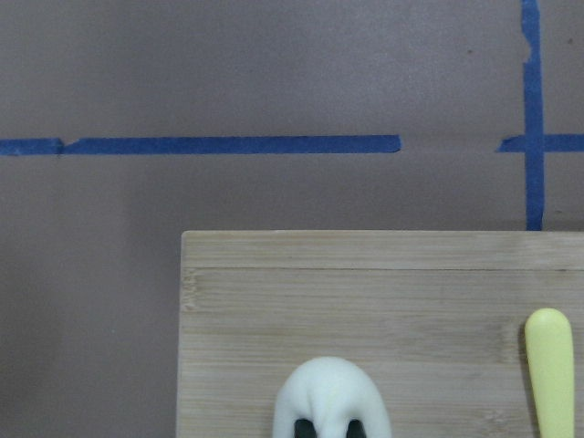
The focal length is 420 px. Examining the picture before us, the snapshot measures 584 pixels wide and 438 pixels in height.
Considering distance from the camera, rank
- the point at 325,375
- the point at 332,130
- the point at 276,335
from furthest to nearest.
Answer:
the point at 332,130, the point at 276,335, the point at 325,375

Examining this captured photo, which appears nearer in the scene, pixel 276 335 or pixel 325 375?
pixel 325 375

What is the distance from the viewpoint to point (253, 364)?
216mm

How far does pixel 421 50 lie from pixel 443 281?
13.0 cm

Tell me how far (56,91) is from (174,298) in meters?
0.142

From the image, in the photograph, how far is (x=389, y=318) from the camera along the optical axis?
21.3 cm

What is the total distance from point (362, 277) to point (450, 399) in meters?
0.073

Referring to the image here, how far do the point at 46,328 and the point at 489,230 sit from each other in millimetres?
255

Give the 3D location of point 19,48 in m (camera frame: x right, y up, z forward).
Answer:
(-0.165, 0.102, 0.253)

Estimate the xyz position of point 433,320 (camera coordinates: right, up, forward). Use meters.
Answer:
(0.071, -0.052, 0.212)

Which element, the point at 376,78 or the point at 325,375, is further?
the point at 376,78

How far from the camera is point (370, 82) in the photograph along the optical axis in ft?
0.786

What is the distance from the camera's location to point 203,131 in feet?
0.798

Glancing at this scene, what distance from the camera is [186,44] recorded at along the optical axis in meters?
0.247

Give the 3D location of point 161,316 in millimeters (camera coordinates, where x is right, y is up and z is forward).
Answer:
(-74, -56, 238)

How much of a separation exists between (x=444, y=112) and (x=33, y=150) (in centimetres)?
23.9

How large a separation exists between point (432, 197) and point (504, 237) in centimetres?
4.2

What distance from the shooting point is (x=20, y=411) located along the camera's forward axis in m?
0.240

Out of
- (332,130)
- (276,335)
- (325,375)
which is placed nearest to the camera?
(325,375)

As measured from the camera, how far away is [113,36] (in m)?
0.250

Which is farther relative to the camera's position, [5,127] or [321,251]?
[5,127]

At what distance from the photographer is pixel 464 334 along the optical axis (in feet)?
0.690

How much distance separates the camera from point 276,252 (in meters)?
0.220
